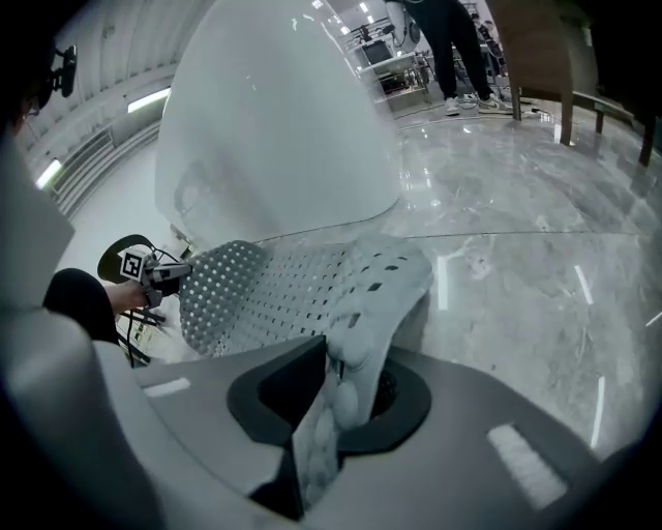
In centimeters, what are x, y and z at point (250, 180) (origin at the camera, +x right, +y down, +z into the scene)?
(-22.7, -22.0, 37.1)

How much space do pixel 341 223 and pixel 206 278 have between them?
412 mm

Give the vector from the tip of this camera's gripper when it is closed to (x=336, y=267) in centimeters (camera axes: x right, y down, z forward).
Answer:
(1.2, -4.0, 21.1)

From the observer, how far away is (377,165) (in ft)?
0.955

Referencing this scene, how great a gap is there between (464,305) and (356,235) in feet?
0.840

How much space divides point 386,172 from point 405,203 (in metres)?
0.088

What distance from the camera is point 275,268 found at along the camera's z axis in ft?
1.420

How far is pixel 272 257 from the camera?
0.483 metres

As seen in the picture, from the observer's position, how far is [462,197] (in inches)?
10.69

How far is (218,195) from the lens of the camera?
45.3 cm

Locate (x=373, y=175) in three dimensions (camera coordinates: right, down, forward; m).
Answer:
(0.084, -0.181, 0.302)

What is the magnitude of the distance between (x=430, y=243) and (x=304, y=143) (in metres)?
0.306

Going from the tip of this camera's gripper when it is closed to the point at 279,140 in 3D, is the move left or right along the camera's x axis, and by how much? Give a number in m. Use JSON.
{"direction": "left", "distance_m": 0.105}

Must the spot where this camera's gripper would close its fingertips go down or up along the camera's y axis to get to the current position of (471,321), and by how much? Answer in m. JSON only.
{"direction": "down", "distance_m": 0.023}

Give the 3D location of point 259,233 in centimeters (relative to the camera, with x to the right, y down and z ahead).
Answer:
(-29.6, -11.0, 57.8)

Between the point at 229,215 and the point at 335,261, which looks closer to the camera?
the point at 335,261

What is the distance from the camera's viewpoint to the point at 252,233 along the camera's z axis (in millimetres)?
594

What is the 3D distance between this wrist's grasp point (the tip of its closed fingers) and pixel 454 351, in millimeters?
166

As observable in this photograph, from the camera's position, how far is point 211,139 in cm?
27.9

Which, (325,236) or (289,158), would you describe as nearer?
(289,158)

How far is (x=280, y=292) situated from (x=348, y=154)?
1.094ft

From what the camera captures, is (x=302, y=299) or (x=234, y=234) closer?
(x=302, y=299)

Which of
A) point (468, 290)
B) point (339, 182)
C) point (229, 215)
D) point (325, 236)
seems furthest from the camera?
point (229, 215)

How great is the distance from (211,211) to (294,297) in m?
0.576

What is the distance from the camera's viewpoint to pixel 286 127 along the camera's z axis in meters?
0.244

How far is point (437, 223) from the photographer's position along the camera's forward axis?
26.8 cm

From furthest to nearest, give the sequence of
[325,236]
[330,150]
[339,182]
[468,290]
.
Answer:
[325,236], [339,182], [330,150], [468,290]
